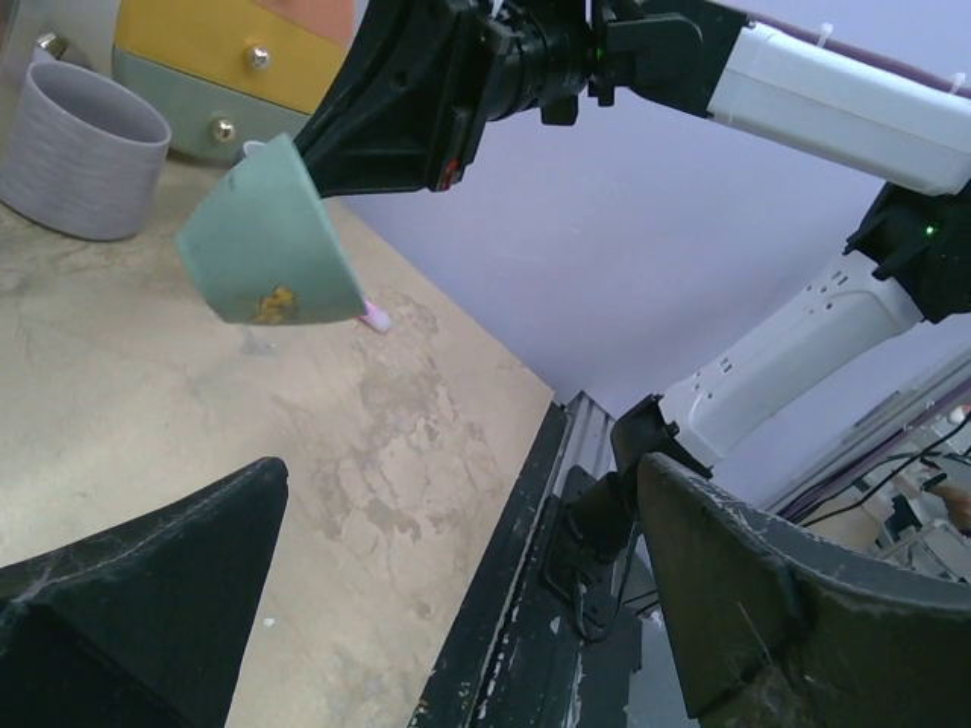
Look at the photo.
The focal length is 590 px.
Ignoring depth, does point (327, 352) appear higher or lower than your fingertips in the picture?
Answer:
higher
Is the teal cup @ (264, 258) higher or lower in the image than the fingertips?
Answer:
higher
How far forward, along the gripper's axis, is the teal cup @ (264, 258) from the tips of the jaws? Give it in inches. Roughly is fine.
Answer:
around 4 in
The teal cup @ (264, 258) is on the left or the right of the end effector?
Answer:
left
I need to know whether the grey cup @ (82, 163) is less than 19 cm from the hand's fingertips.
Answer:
no
